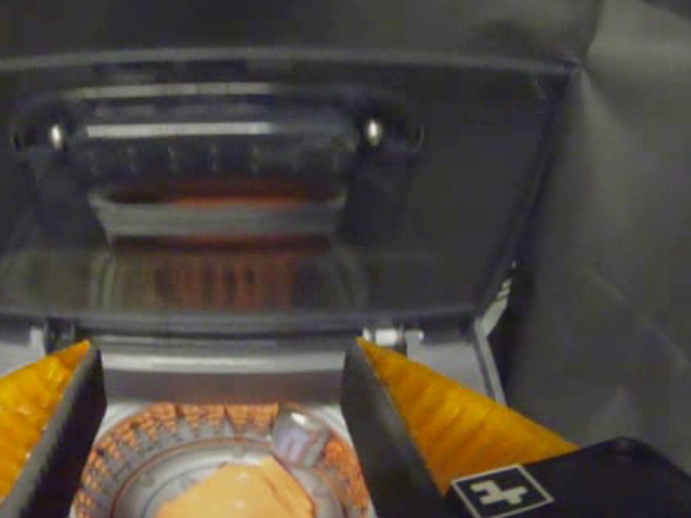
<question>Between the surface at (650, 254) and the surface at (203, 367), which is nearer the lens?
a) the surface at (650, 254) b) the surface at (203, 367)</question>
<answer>b) the surface at (203, 367)</answer>
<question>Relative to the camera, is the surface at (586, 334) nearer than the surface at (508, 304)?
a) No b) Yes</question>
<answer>b) Yes</answer>
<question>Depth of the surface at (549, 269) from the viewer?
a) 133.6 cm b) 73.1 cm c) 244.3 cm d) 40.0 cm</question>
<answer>b) 73.1 cm</answer>
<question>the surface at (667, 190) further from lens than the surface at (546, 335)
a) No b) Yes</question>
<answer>a) No</answer>
